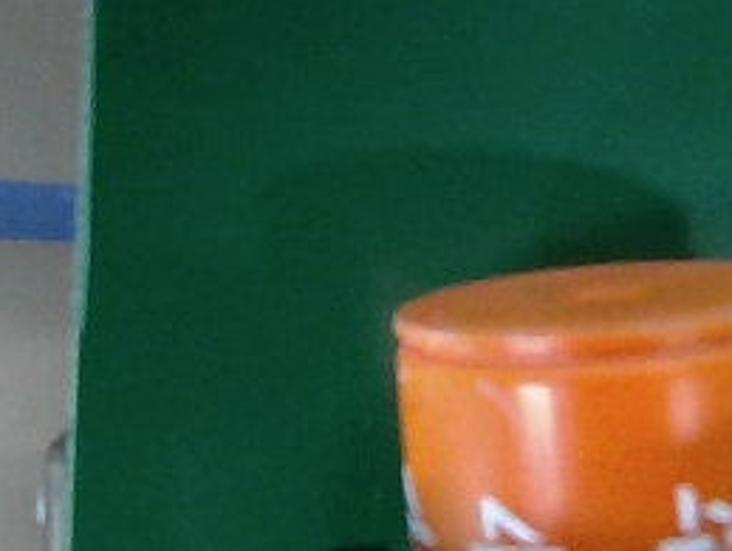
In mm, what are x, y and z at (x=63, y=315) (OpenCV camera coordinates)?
(-52, 6, 238)

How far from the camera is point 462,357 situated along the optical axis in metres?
0.13

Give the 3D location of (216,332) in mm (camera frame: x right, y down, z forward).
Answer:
(-17, 6, 161)

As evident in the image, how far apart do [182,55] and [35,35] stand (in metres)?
0.09

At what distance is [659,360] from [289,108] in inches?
2.23

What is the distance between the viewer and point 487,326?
0.433ft

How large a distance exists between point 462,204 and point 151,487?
5.0cm

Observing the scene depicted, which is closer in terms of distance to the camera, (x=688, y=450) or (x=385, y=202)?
(x=688, y=450)

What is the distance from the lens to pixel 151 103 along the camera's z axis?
0.515 feet

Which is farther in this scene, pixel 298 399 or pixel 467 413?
pixel 298 399

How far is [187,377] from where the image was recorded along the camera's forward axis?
0.530ft

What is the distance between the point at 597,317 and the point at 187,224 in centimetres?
5.4

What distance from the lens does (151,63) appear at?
0.16 meters

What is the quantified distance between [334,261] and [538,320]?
3.5 centimetres

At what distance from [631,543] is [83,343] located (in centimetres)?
7.0

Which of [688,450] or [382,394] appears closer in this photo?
[688,450]

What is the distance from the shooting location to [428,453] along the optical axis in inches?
5.46

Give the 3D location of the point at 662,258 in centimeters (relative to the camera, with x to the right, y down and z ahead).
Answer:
(3.6, -0.2, 15.8)

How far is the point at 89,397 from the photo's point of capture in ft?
0.53

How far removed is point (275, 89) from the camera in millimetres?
156

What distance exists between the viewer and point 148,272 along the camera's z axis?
0.524ft
